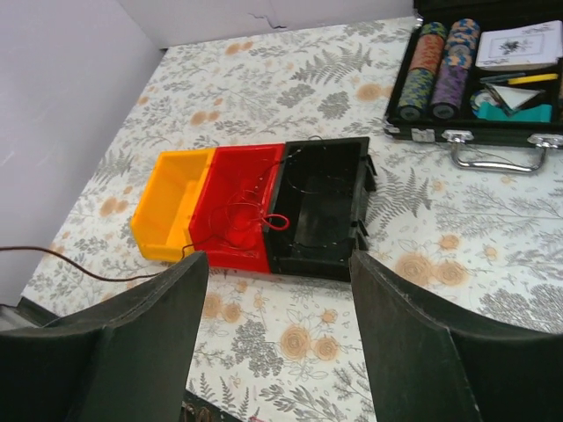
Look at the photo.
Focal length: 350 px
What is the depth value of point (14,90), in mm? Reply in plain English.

It's roughly 693 millimeters from the lens.

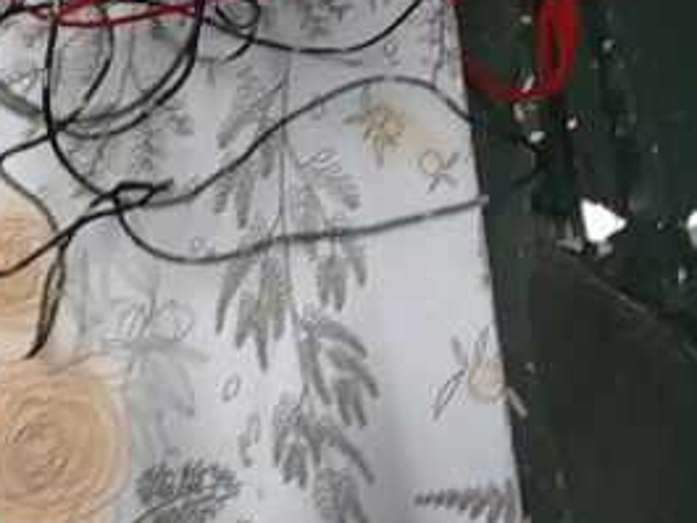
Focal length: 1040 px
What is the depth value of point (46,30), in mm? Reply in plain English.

It's roughly 251 millimeters from the lens.

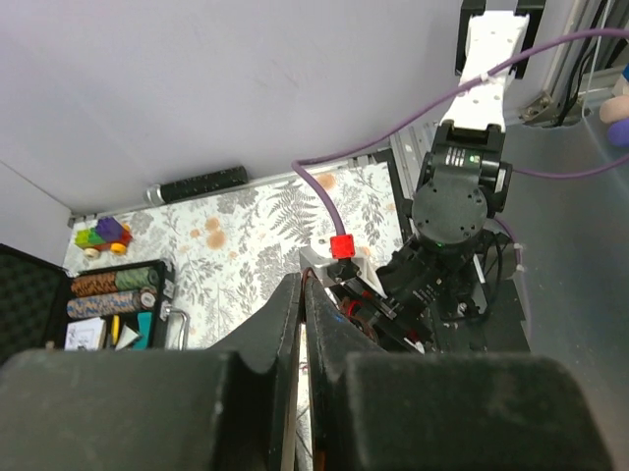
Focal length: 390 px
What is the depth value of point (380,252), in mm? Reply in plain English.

It's roughly 651 millimeters from the lens.

